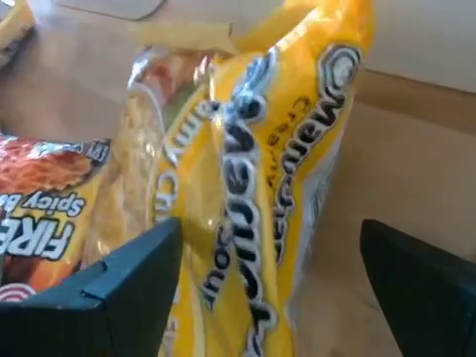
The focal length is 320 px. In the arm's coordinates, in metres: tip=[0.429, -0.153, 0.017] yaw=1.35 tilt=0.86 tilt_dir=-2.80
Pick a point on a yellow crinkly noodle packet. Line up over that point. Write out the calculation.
Yellow crinkly noodle packet: at (257, 178)
Spot straight below the gripper: (274, 233)
Error right in the image ≈ 0.012 m (measured in the arm's xy plane; from this camera angle, the point appears left of the landing spot)
Error up in the image ≈ 0.008 m
Image right, in the arm's axes = (cos(yaw), sin(yaw)) = (cos(1.35), sin(1.35)) = (0.219, 0.976)
Image up, in the arm's axes = (-sin(yaw), cos(yaw)) = (-0.976, 0.219)
Move = error right × image right + error up × image up = 0.012 × (0.219, 0.976) + 0.008 × (-0.976, 0.219) = (-0.005, 0.013) m
New position = tip + move = (0.429, -0.153) + (-0.005, 0.013) = (0.424, -0.140) m
Length of the move = √((-0.005)² + 0.013²) = 0.014 m
Lined up before moving (within 0.02 m)? 0.014 < 0.02, so yes
